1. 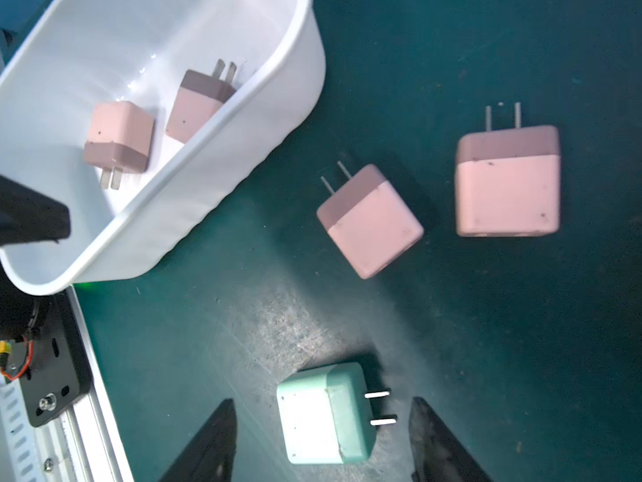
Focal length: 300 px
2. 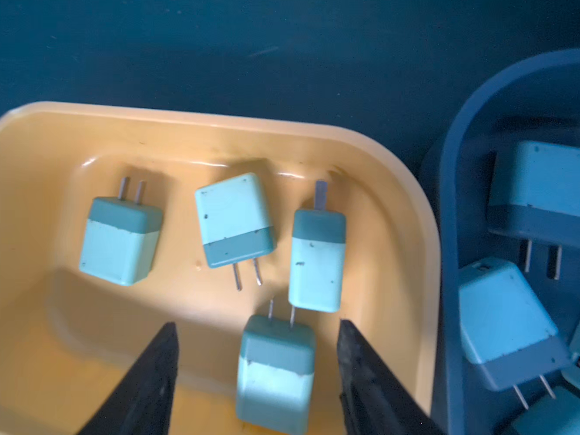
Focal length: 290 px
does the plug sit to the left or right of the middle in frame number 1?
Right.

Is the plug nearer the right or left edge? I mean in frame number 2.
Left.

